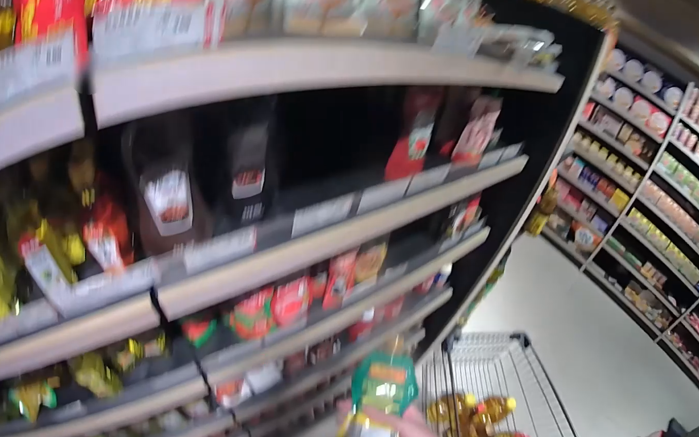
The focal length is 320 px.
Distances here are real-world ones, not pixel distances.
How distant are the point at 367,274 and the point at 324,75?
0.53 m

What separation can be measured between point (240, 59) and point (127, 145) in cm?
13.6

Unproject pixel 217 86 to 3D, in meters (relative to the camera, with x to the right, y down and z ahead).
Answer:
(-0.109, -0.105, 0.226)

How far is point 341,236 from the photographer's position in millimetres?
465

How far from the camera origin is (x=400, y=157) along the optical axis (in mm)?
523

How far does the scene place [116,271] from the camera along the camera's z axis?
10.91 inches

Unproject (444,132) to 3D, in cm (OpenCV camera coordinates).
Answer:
(20.3, -18.5, 64.3)

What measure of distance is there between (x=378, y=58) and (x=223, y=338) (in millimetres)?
556

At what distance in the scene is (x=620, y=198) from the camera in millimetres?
2196

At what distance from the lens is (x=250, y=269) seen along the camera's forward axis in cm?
37.0

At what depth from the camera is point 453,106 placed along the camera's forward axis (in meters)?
0.61

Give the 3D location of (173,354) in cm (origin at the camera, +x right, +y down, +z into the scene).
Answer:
(-35.1, 26.7, 51.4)

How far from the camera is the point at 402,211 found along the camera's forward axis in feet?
1.76

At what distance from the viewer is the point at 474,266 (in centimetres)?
109.2

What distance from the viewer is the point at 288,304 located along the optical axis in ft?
1.90

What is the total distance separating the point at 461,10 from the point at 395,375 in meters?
0.63
